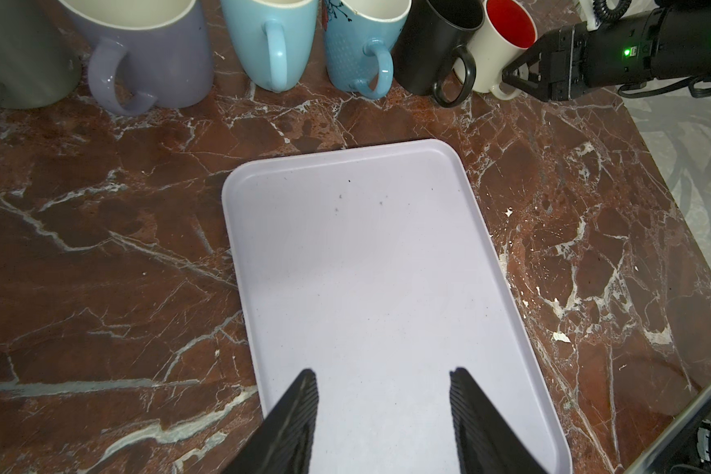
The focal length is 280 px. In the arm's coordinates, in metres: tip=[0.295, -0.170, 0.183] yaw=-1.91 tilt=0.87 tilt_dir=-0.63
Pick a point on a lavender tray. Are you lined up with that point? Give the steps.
Lavender tray: at (354, 246)
Going straight down, the gripper lands at: (320, 356)
Error right in the image ≈ 0.027 m
Error up in the image ≈ 0.097 m
Image right, in the arm's axes = (cos(yaw), sin(yaw)) = (cos(-1.91), sin(-1.91)) = (-0.333, -0.943)
Image up, in the arm's axes = (-sin(yaw), cos(yaw)) = (0.943, -0.333)
Move = error right × image right + error up × image up = 0.027 × (-0.333, -0.943) + 0.097 × (0.943, -0.333) = (0.082, -0.058) m
Goal = tip + move = (0.295, -0.170) + (0.082, -0.058) = (0.377, -0.228) m
Length of the move = √(0.082² + (-0.058)²) = 0.100 m
Lined up (within 0.02 m)? 0.100 ≥ 0.02, so no
